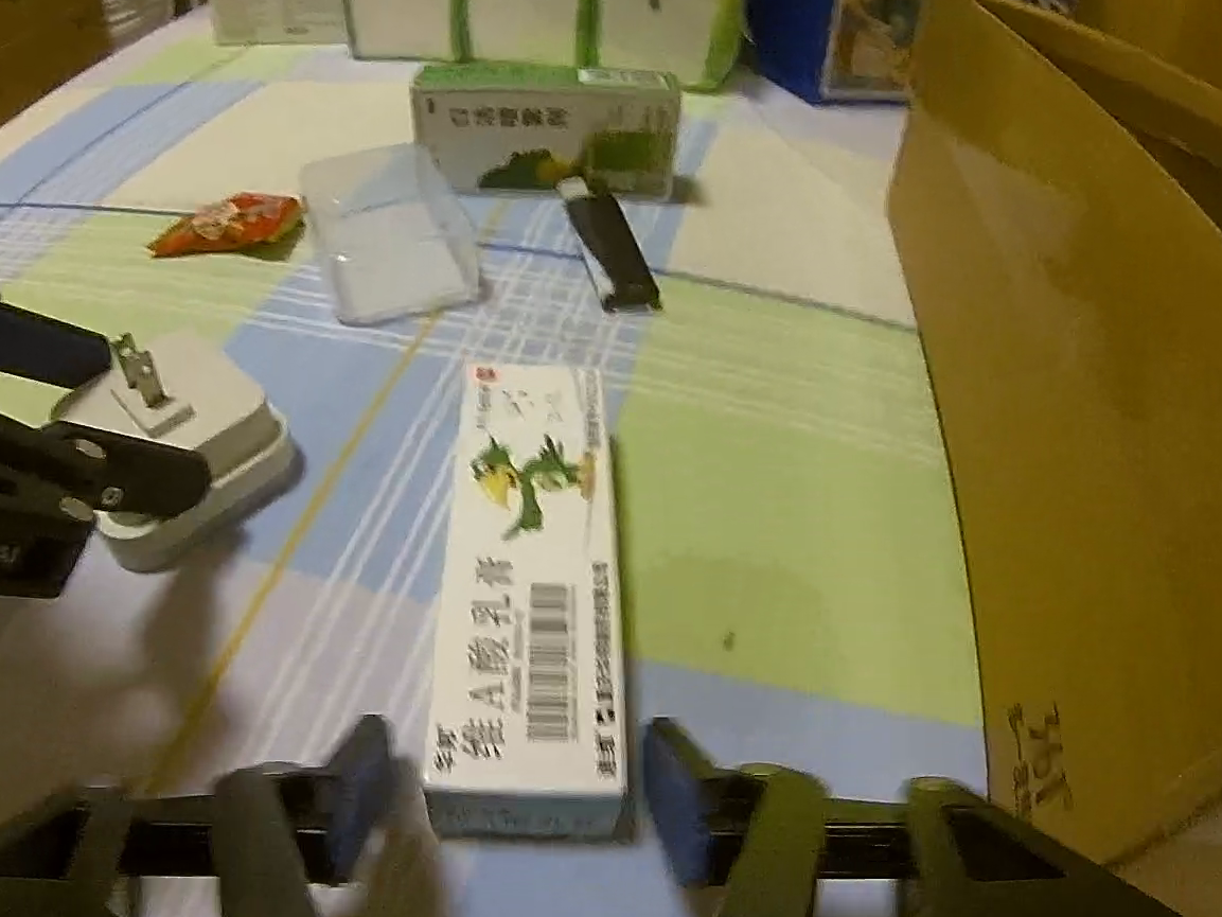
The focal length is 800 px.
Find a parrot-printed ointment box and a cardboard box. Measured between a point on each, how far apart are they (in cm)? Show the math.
Parrot-printed ointment box: pixel (526, 750), depth ≈ 15.0 cm
Cardboard box: pixel (1138, 271), depth ≈ 11.9 cm
Offset across the image ≈ 15.8 cm
Depth offset = 15.0 − 11.9 = 3.1 cm
Total distance = √(offset across the image² + depth offset²) = √(15.8² + 3.1²) = 16.1 cm
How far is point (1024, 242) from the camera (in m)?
0.179
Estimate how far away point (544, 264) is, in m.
0.306
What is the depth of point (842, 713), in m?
0.183
